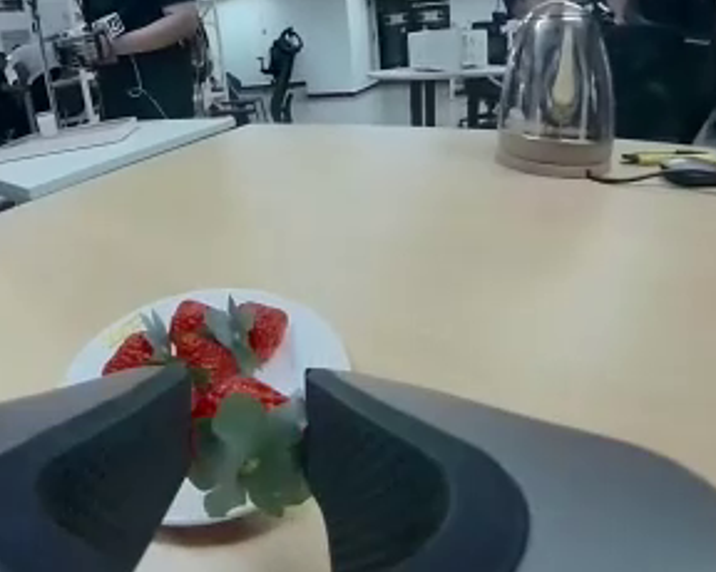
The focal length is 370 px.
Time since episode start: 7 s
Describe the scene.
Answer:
A dark two-fingered gripper is over a white plate of strawberries with green leaves on a light wooden table. A clear kettle stands farther back, near a dark object with a cable. Behind the table is a room with other tables, equipment and a person in dark clothes.
If I'm looking through this camera, how far away is the plate at x=312, y=339?
Answer:
Approximately 21.2 centimeters
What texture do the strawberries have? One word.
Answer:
Seeded
Is the surface at x=287, y=289 out past 50 centimeters from the camera?
Answer:
No
Of the surface at x=453, y=257 and the surface at x=314, y=46, which sits deeper in the scene?
Answer:
The surface at x=314, y=46
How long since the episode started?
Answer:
It has been 7 seconds since the episode started.
Quick one: the surface at x=568, y=399 nearer the lens than the surface at x=175, y=38?
Answer:
Yes
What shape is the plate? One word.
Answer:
Round
